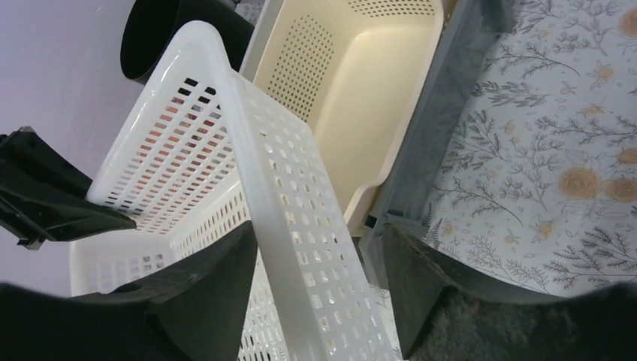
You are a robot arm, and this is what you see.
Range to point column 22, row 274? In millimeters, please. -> 775
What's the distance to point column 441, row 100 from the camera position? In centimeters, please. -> 39.5
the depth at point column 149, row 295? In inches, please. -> 2.4
